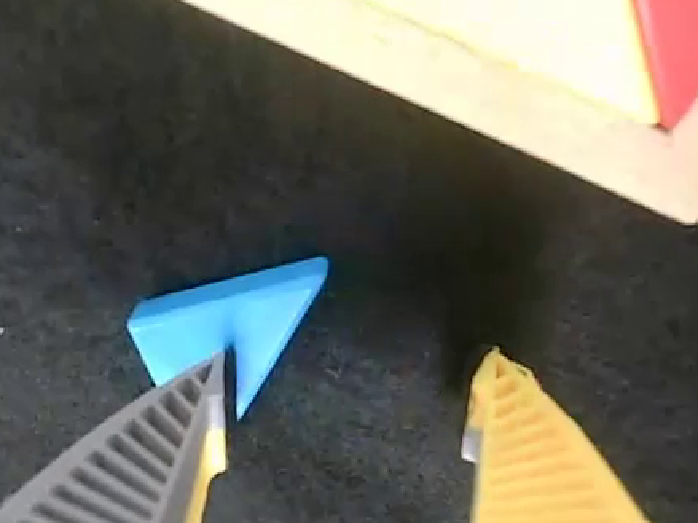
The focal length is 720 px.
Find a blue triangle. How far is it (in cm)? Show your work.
Position in the image: (233, 314)
Edge pixels: (224, 279), (254, 401)
Span in the image = √((254 − 224)² + (401 − 279)²) = 126 px
Physical span ≈ 2.4 cm
Distance = focal length × physical span ÷ span in the image = 720 × 2.4 ÷ 126 = 13.7 cm
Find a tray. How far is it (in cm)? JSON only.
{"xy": [416, 61], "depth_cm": 10.6}
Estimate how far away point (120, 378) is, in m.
0.140
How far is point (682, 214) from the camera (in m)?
0.108
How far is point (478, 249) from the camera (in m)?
0.119
